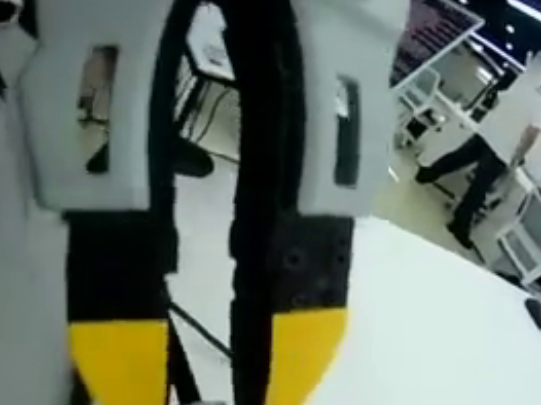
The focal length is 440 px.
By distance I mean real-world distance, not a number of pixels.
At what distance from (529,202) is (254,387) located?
3.184 meters

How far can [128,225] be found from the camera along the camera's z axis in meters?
0.078

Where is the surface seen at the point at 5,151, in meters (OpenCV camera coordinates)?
(-0.133, -0.035, 0.194)

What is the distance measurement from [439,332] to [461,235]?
10.432 ft

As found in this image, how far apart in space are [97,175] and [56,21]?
3.2 cm

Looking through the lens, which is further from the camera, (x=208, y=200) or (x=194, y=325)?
(x=208, y=200)

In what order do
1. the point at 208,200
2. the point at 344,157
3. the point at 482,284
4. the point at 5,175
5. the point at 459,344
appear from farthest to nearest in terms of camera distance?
the point at 482,284
the point at 459,344
the point at 208,200
the point at 5,175
the point at 344,157

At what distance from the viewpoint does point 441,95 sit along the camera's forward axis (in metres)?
4.554

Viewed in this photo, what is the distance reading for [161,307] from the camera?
81 millimetres

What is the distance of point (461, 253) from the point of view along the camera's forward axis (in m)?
3.254

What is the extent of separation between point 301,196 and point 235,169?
541 mm

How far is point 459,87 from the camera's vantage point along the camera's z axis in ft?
18.037

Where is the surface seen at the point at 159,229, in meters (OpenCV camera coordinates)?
(-0.021, 0.005, 0.081)

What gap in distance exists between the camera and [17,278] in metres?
0.211

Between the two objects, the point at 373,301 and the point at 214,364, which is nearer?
the point at 214,364

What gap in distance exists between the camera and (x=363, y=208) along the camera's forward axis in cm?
10.1

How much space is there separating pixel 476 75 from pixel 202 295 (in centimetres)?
611.8

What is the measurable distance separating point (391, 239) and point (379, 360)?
1.008 feet

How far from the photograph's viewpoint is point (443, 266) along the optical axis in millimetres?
802

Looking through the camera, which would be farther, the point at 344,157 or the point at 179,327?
the point at 179,327

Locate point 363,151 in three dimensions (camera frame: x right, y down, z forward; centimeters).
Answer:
(2.1, -1.2, 9.9)

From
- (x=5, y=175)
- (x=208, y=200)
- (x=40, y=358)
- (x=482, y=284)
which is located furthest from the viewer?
(x=482, y=284)

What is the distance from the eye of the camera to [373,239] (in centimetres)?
70.2
